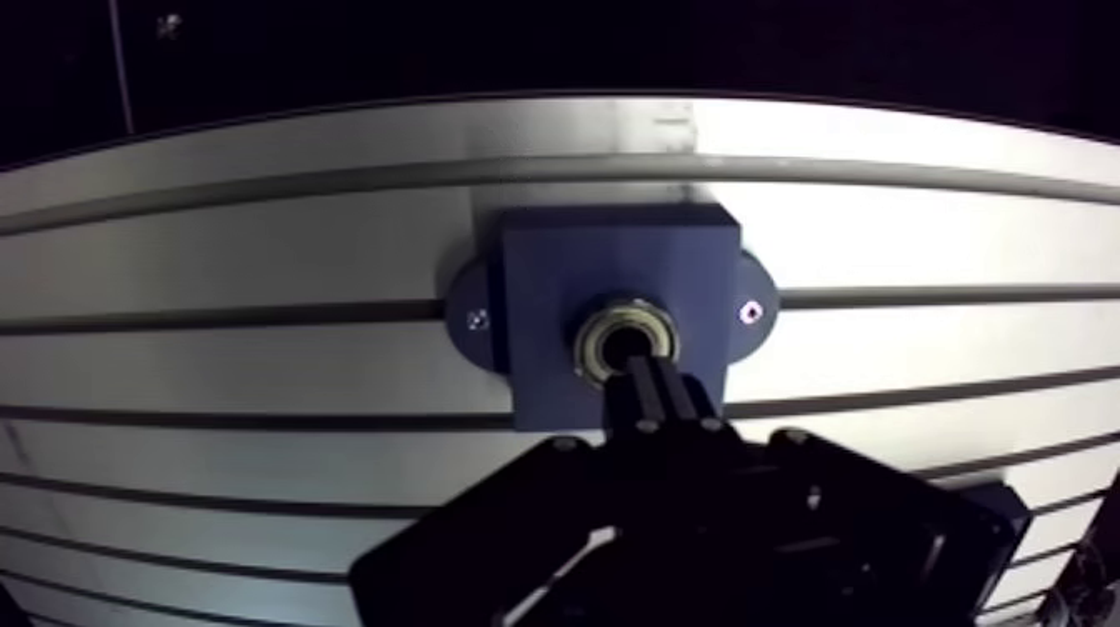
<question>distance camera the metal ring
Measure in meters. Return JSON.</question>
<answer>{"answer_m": 0.20}</answer>
